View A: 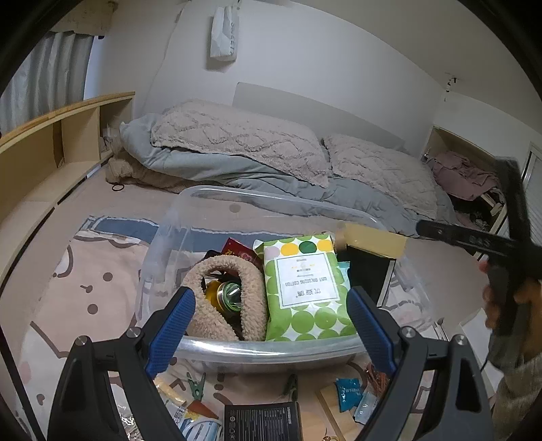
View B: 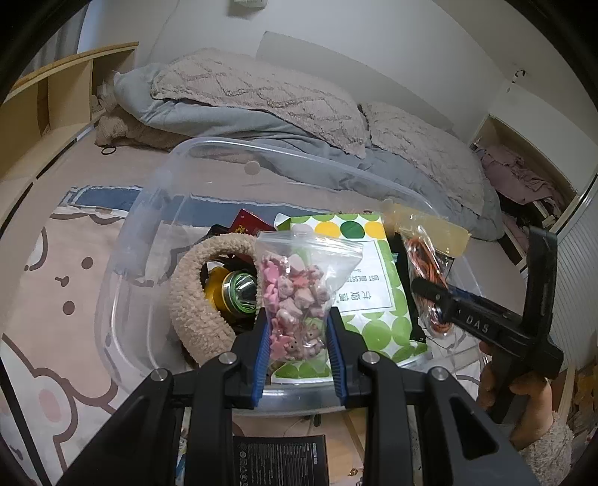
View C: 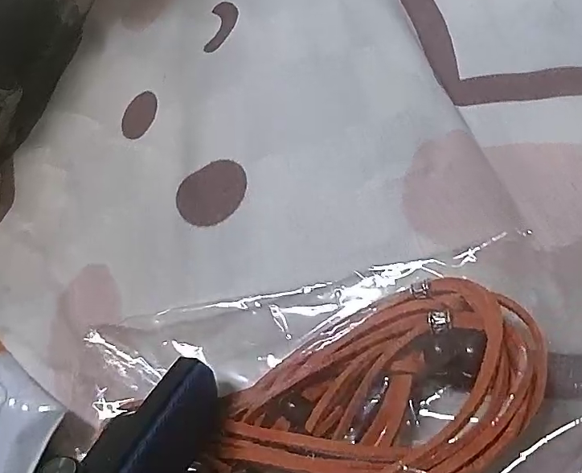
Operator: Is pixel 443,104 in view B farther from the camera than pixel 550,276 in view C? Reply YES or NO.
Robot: YES
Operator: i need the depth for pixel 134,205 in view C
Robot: 14.2 cm
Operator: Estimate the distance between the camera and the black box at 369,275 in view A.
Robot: 31.8 cm
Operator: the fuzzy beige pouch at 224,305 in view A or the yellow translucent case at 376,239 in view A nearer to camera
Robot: The fuzzy beige pouch
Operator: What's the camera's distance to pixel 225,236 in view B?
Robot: 20.8 cm
